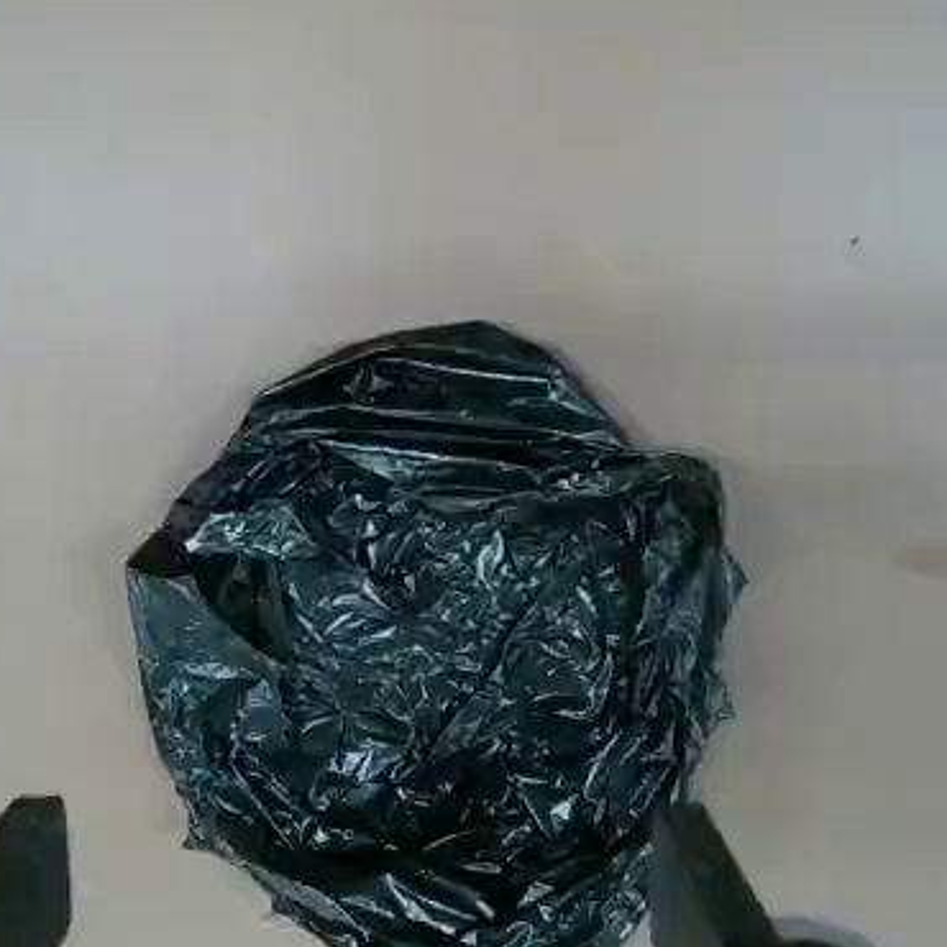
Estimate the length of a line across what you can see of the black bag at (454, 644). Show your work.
Real size: about 32.7 cm
Endpoints: (272, 893), (615, 427)
Apparent size = sqrt((615 - 272)^2 + (893 - 427)^2) = 579 px
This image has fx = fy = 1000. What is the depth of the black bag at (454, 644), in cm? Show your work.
Depth = focal length * real size / apparent size = 1000 * 32.7 / 579 = 56.5 cm
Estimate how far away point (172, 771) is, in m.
0.582
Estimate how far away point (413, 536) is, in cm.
54.5
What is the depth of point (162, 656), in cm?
55.5
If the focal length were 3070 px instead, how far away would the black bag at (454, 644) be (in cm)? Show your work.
Depth = focal length * real size / apparent size = 3070 * 32.7 / 579 = 173.4 cm
